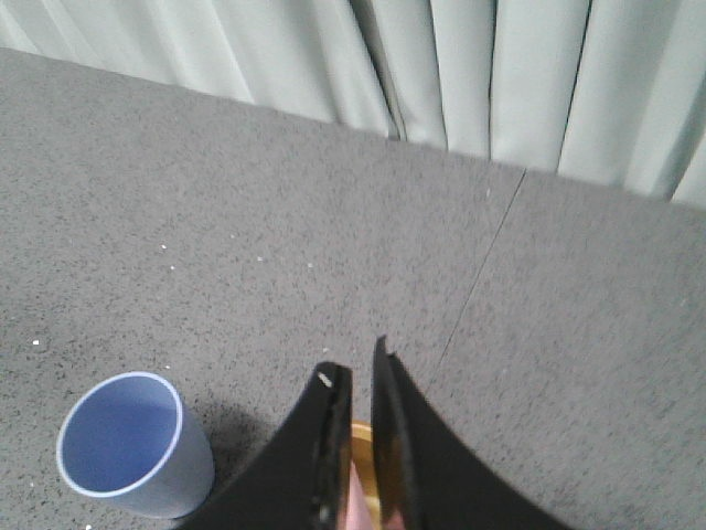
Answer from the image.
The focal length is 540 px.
sensor-to-point at x=618, y=25 distance ... 0.43 m.
the point at x=86, y=485/the point at x=297, y=154 closer to camera ... The point at x=86, y=485.
spatial distance the point at x=651, y=17 to the point at x=500, y=104 ... 0.15 m.
real distance the point at x=618, y=25 to the point at x=129, y=123 ... 0.58 m.
distance the point at x=297, y=154 to the point at x=86, y=485 ... 0.42 m.
